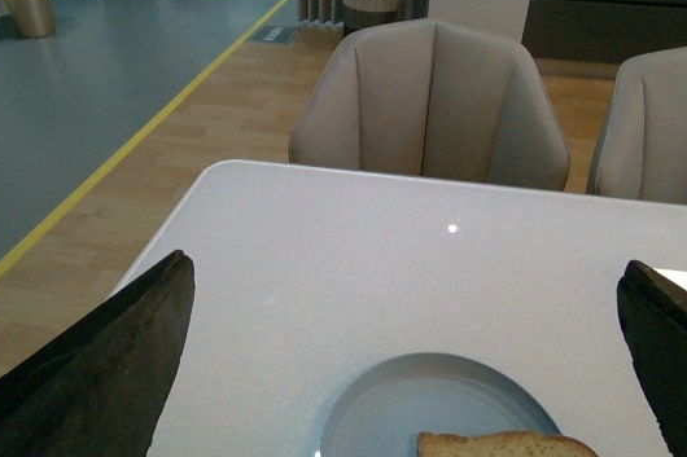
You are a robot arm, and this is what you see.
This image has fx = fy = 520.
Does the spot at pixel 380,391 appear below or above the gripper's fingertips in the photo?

The spot at pixel 380,391 appears below the gripper's fingertips in the photo.

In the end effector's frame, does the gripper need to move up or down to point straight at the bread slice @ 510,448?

You'd move down.

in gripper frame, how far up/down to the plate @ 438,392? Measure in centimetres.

It's 34.7 centimetres down.

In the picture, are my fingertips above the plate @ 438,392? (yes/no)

Yes.

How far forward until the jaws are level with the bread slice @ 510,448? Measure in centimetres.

The bread slice @ 510,448: 15.6 centimetres.

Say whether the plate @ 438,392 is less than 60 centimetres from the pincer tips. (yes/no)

Yes

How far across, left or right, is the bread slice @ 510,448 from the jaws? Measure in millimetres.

It's 112 millimetres to the right.

